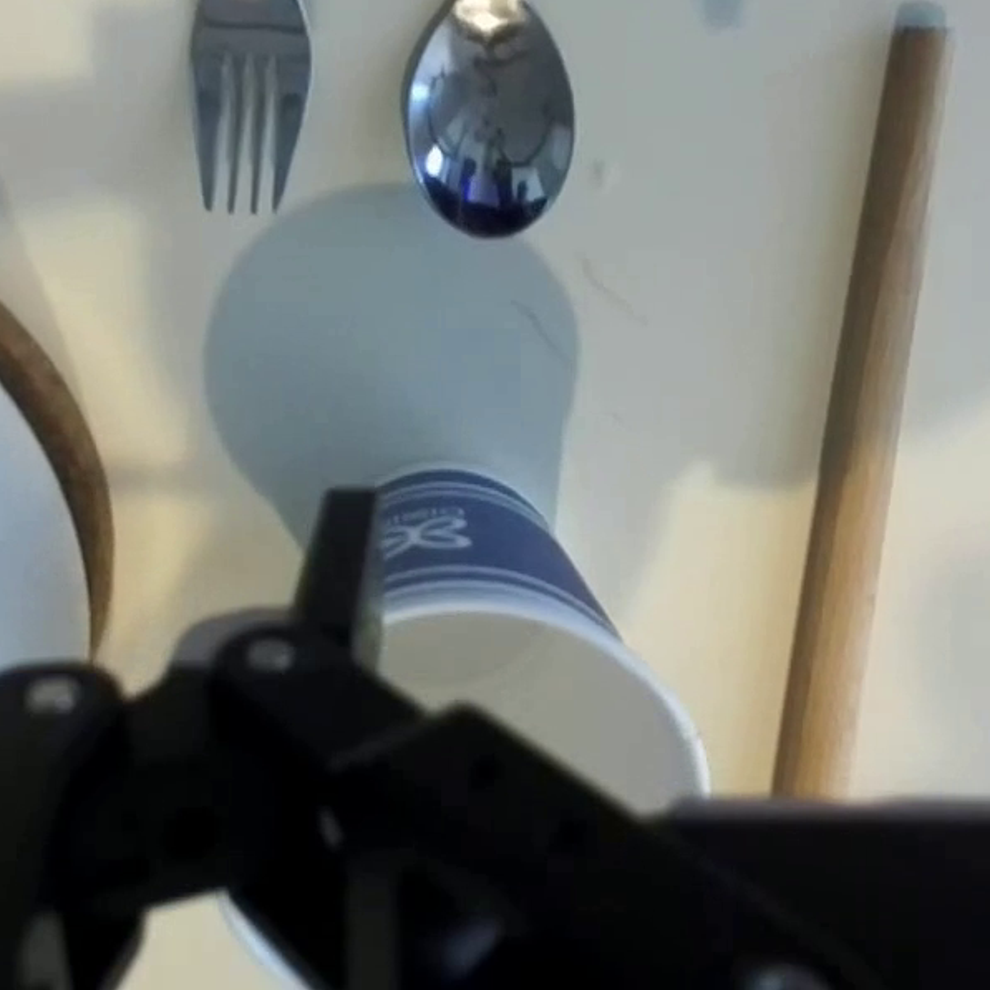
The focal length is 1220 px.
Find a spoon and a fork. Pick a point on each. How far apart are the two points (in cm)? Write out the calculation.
Spoon: at (486, 101), depth ≈ 27.3 cm
Fork: at (249, 48), depth ≈ 28.0 cm
Difference across the image ≈ 5.6 cm
Depth difference = 28.0 - 27.3 = 0.7 cm
Straight-line distance = sqrt(difference across the image^2 + depth difference^2) = sqrt(5.6^2 + 0.7^2) = 5.6 cm
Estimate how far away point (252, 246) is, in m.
0.30
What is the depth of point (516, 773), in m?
0.09
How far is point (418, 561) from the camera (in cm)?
22.9
